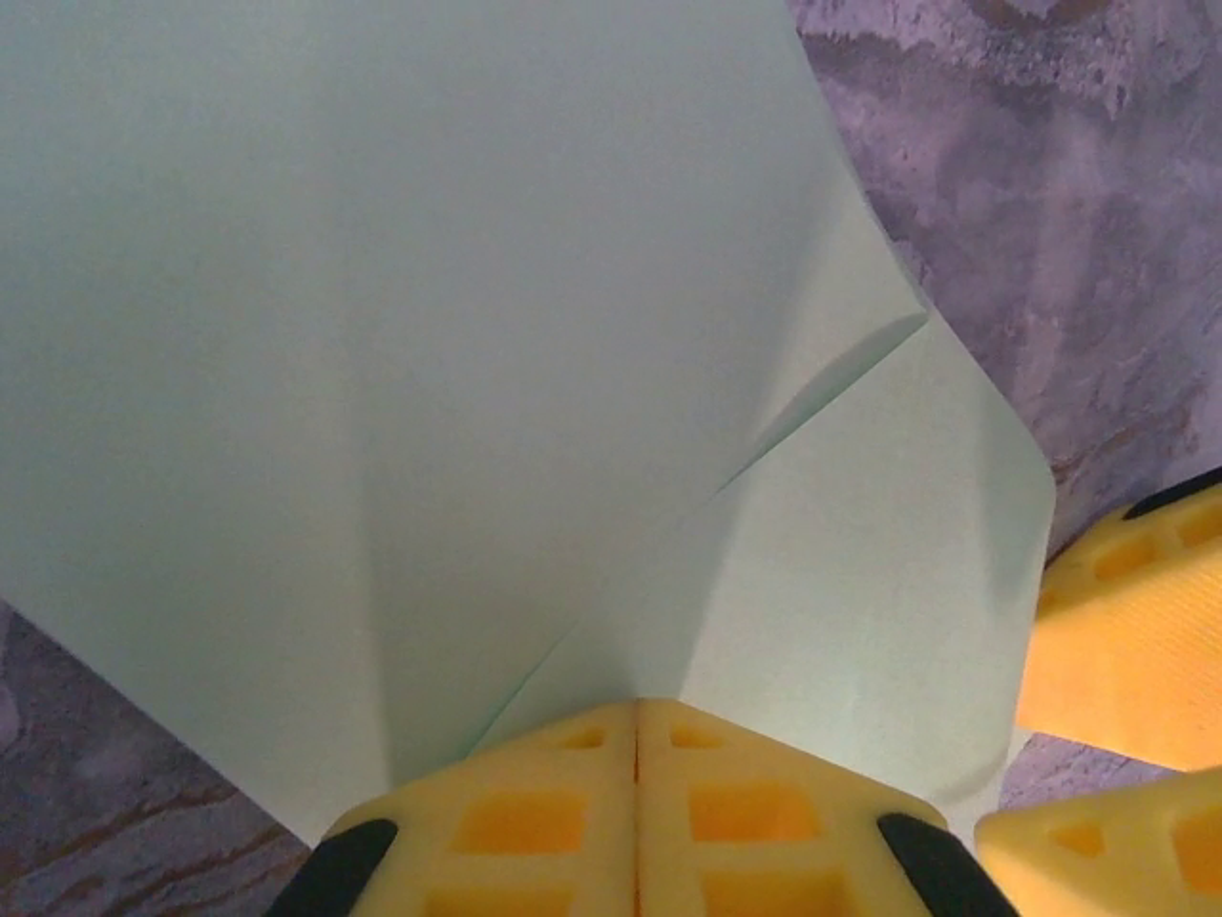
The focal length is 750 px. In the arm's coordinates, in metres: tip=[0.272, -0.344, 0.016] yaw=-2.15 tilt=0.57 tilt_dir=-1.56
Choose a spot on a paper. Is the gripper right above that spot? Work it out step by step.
Paper: at (421, 344)
Spot straight below the gripper: (627, 738)
Offset right in the image ≈ -0.025 m
Offset up in the image ≈ 0.048 m
Image right, in the arm's axes = (cos(yaw), sin(yaw)) = (cos(-2.15), sin(-2.15)) = (-0.547, -0.837)
Image up, in the arm's axes = (-sin(yaw), cos(yaw)) = (0.837, -0.547)
Move = offset right × image right + offset up × image up = -0.025 × (-0.547, -0.837) + 0.048 × (0.837, -0.547) = (0.054, -0.005) m
Target = tip + move = (0.272, -0.344) + (0.054, -0.005) = (0.326, -0.349) m
Length of the move = √(0.054² + (-0.005)²) = 0.054 m
Lined up (within 0.02 m)? 0.054 ≥ 0.02, so no
